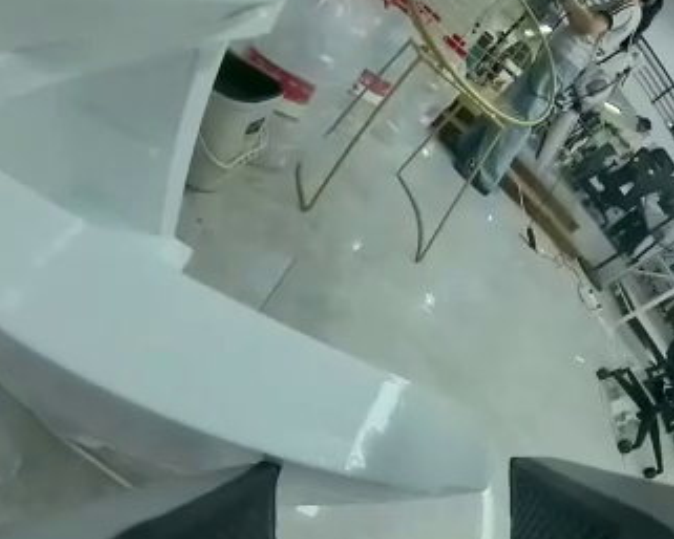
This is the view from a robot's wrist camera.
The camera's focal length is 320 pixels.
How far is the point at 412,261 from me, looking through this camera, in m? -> 0.932 meters
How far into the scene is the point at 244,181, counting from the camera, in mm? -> 768 millimeters
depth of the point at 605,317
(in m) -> 1.998 meters
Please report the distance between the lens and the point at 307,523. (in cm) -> 38.8 centimeters
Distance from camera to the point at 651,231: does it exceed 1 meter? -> yep
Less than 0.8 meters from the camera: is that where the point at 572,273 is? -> nope
